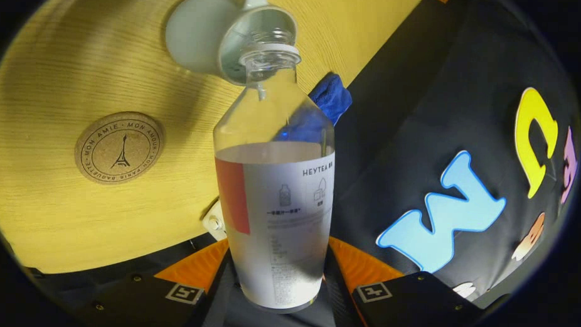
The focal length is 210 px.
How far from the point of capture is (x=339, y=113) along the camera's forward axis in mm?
454

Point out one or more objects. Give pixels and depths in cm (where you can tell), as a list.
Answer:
- white teapot (227, 27)
- wooden table (63, 79)
- water bottle (277, 191)
- round cork coaster (120, 147): 13.6 cm

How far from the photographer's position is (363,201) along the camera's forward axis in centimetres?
48.8

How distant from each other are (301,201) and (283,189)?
1.1cm

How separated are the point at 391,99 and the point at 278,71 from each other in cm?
46.1

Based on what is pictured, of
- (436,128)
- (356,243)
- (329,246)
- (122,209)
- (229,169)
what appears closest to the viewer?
(229,169)

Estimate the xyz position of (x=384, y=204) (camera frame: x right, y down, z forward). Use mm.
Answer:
(243, 121, 467)

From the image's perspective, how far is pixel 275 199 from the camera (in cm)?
8.3

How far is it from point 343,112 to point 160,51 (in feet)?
1.41

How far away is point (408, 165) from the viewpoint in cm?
43.9

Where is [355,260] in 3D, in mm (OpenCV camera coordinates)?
(40, 66, 104)

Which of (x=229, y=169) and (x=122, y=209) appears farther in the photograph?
(x=122, y=209)

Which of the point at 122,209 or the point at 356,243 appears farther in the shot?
the point at 356,243

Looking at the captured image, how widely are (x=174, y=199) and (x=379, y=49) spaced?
0.63 m

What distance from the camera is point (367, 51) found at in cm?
39.5

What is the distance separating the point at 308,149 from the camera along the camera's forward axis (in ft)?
0.27

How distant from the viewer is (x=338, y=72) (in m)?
0.39

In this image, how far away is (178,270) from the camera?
0.08 metres
